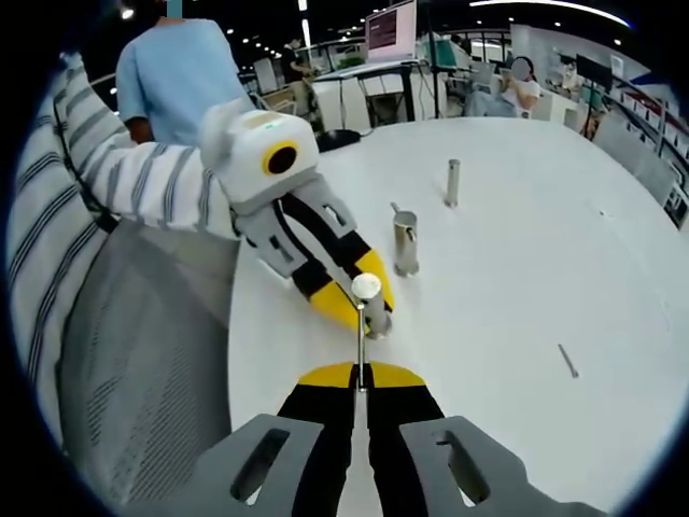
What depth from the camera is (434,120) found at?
515mm

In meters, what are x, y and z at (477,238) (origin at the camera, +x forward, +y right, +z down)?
(0.231, 0.137, -0.027)

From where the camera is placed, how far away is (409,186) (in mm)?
313

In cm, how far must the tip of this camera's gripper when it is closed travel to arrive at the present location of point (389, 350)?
5.5

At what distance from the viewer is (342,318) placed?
0.154m

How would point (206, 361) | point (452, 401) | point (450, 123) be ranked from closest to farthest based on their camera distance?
point (452, 401) < point (206, 361) < point (450, 123)

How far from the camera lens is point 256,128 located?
0.375 feet

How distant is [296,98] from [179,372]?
12.346 ft

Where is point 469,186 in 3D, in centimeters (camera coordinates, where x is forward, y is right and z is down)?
(29.4, 16.8, -11.2)

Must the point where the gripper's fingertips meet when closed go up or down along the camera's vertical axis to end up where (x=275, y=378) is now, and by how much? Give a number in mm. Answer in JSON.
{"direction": "down", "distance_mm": 40}

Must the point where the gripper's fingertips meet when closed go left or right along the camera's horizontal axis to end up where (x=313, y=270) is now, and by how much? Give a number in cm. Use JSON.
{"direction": "left", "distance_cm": 3.4}

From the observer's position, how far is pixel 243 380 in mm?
173

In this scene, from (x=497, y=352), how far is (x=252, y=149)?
0.232m

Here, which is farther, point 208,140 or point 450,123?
point 450,123

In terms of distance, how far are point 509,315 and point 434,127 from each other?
0.495 meters

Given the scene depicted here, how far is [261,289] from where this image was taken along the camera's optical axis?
0.788 ft

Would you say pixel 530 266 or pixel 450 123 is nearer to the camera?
pixel 530 266

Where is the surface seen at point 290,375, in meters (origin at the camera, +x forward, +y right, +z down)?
(0.173, -0.057, 0.097)

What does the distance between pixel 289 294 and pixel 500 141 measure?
53.3 cm

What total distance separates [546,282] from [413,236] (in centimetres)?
15.9

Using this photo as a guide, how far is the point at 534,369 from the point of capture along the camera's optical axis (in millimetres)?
131

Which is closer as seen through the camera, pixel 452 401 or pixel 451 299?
pixel 452 401

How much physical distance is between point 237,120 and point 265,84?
200.02 inches

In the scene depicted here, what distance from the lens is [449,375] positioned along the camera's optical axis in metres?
0.151

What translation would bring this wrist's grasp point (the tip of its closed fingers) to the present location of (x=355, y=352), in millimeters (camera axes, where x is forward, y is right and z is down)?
(53, -4, 13)

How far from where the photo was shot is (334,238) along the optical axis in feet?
0.574

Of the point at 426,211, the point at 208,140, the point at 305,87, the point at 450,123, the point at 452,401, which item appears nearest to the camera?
the point at 208,140
